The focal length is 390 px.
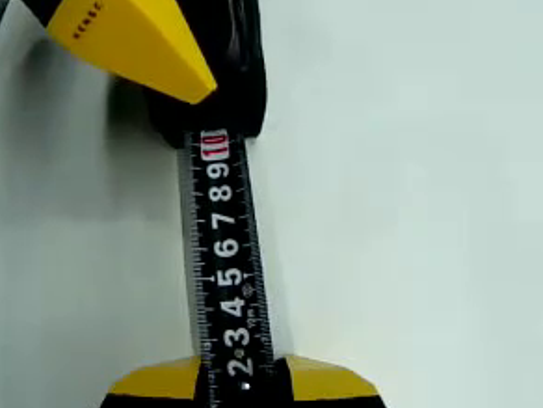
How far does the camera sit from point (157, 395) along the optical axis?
0.270 ft

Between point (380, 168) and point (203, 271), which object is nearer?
point (203, 271)

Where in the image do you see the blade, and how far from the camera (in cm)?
[220,256], 13.0 cm

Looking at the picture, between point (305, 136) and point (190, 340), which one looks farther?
point (305, 136)

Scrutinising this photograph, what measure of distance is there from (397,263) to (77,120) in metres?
0.15

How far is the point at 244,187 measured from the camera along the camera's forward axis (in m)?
0.14

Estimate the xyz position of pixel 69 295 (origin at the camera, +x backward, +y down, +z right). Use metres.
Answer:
(-0.138, 0.037, -0.078)

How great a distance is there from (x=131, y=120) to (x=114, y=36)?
0.07 m

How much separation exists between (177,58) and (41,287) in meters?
0.11

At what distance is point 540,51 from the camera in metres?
0.18

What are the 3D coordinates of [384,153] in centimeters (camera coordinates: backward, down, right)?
(-15.9, -2.0, 4.7)

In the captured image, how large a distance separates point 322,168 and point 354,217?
23 mm

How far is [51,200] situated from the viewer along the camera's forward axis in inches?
5.95

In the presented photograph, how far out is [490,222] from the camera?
0.485ft

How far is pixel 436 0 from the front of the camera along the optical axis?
0.633 feet

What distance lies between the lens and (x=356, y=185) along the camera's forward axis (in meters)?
0.15

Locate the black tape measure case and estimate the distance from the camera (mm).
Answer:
(229, 23), 115 mm

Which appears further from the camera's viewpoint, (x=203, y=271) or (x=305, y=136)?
(x=305, y=136)

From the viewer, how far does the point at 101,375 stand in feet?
0.42
